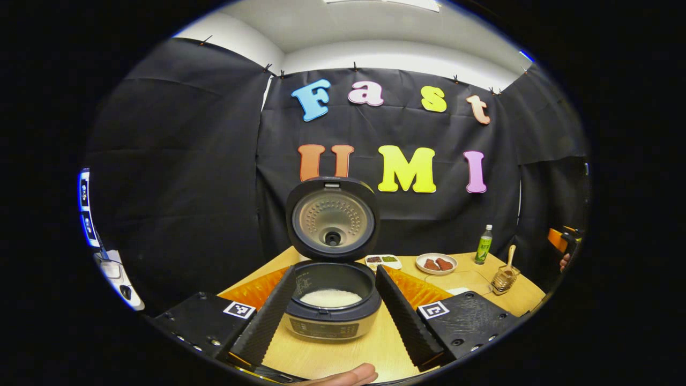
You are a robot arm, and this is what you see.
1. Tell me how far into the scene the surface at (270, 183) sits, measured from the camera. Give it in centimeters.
92.2cm.
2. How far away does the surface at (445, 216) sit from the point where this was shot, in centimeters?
84.5cm.
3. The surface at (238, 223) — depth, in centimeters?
82.1cm.
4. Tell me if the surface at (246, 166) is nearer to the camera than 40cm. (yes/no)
No.
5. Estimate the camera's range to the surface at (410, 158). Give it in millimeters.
875mm.
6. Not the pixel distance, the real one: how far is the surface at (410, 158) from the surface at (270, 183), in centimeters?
80.5cm.
